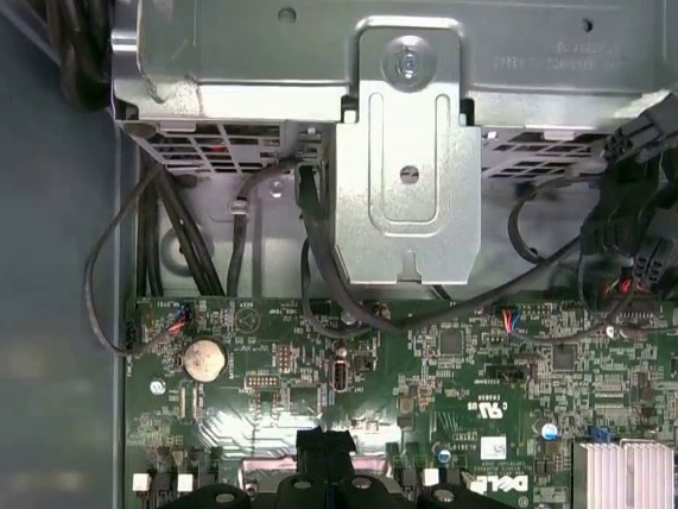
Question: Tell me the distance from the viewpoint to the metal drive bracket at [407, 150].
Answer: approx. 15.4 centimetres

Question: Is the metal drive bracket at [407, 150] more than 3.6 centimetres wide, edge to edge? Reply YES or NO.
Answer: YES

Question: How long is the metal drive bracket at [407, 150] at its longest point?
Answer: approx. 8.7 centimetres

